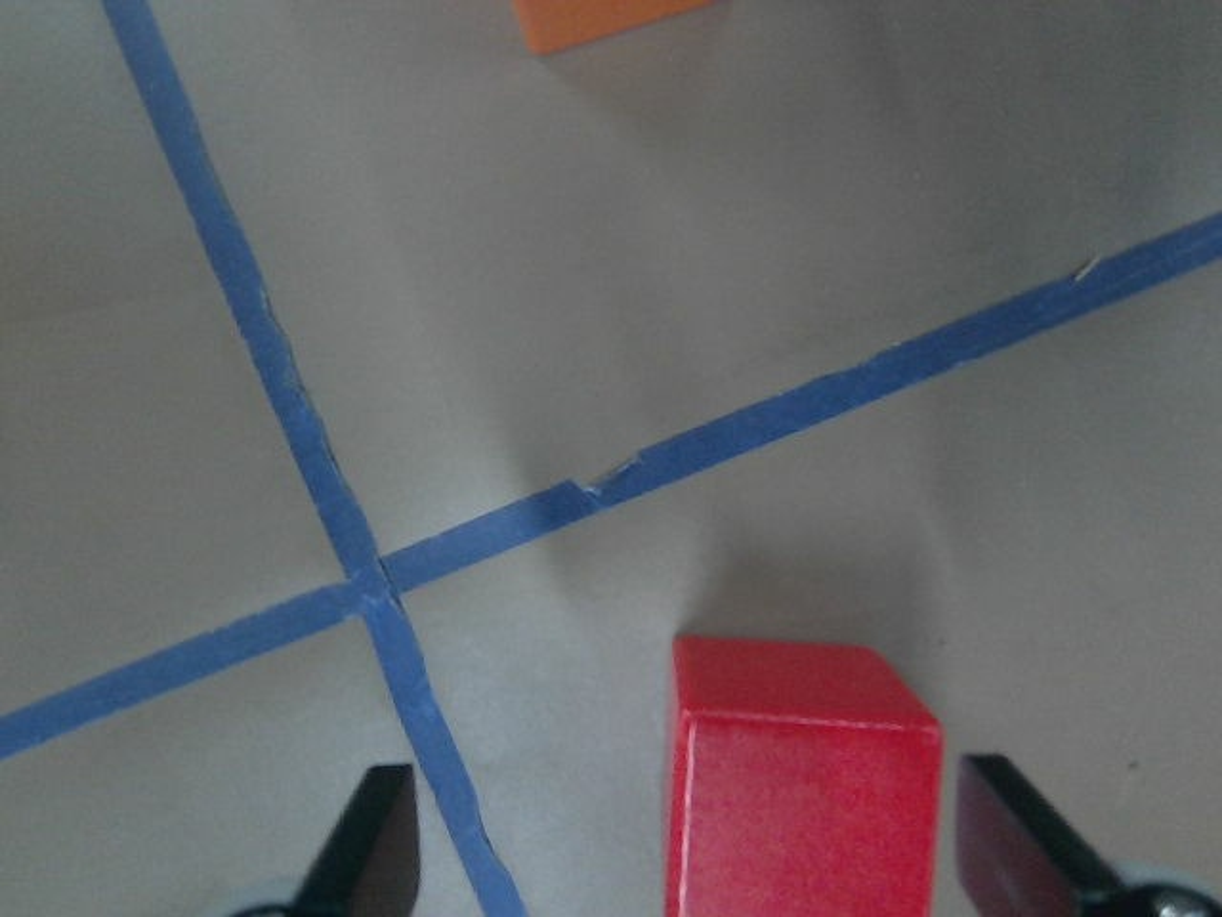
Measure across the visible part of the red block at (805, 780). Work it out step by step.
True size ≈ 4.9 cm
Opposite edges: (672, 776), (937, 784)
Apparent size = √((937 − 672)² + (784 − 776)²) = 265 px
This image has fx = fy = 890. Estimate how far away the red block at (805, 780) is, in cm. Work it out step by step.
Distance = focal length × true size ÷ apparent size = 890 × 4.9 ÷ 265 = 16.5 cm
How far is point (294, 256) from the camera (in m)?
0.207
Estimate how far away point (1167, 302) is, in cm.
20.2
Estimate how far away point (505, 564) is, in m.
0.211
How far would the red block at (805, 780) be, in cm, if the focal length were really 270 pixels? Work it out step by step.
Distance = focal length × true size ÷ apparent size = 270 × 4.9 ÷ 265 = 5.0 cm
